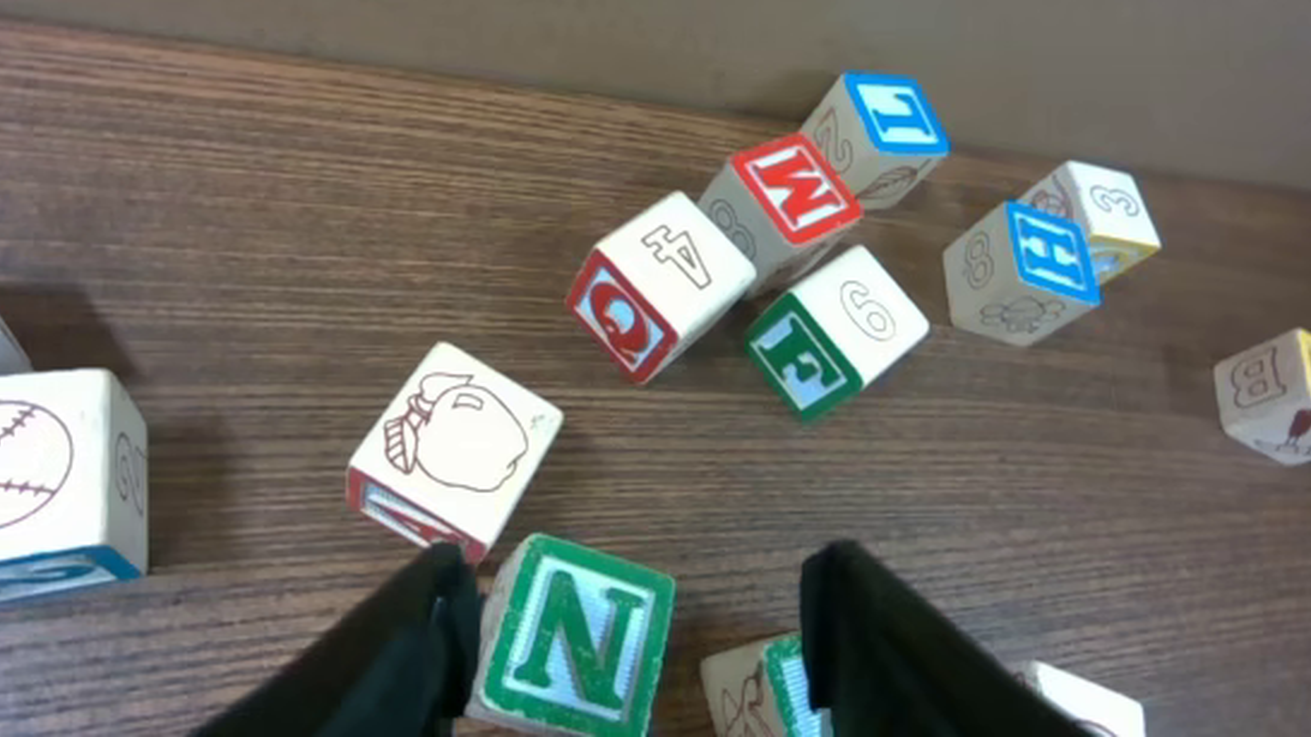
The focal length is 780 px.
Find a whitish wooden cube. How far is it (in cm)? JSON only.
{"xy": [15, 500], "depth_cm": 12.0}
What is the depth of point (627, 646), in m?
0.117
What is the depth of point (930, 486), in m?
0.219
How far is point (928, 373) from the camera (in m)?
0.238
